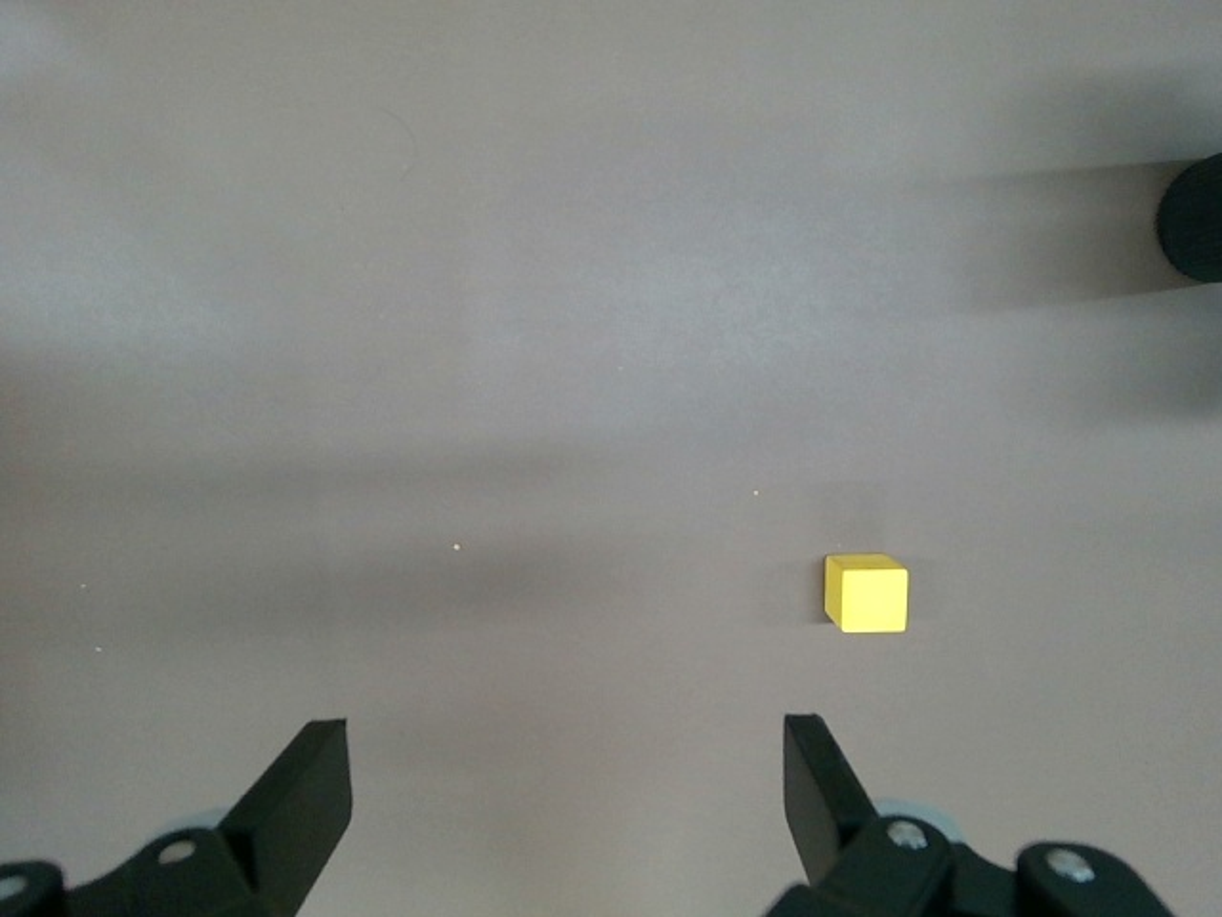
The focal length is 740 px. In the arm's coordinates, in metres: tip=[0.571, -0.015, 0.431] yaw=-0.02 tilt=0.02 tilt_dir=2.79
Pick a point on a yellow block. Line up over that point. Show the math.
Yellow block: pixel (867, 583)
Where the gripper would land: (609, 476)
Error right in the picture ≈ 0.196 m
Error up in the picture ≈ -0.078 m
Picture right, in the arm's axes = (cos(yaw), sin(yaw)) = (cos(-0.02), sin(-0.02)) = (1.000, -0.020)
Picture up, in the arm's axes = (-sin(yaw), cos(yaw)) = (0.020, 1.000)
Move = error right · picture right + error up · picture up = 0.196 · (1.000, -0.020) + (-0.078) · (0.020, 1.000) = (0.194, -0.082) m
New position = tip + move = (0.571, -0.015) + (0.194, -0.082) = (0.765, -0.097) m
Length of the move = √(0.194² + (-0.082)²) = 0.211 m
Lined up already (within 0.02 m)? 0.211 ≥ 0.02, so no
